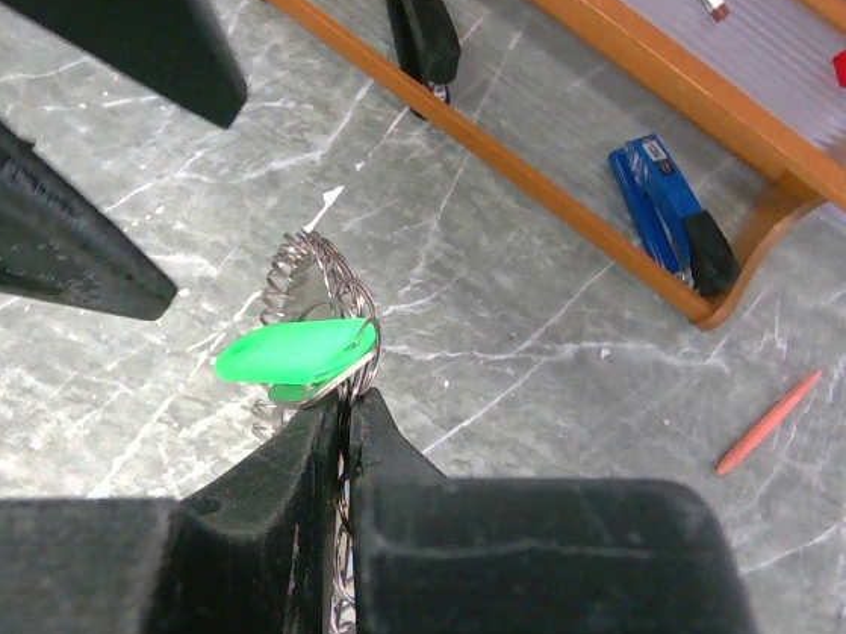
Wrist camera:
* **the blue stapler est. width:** 5 cm
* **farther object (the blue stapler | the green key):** the blue stapler
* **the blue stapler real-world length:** 15 cm
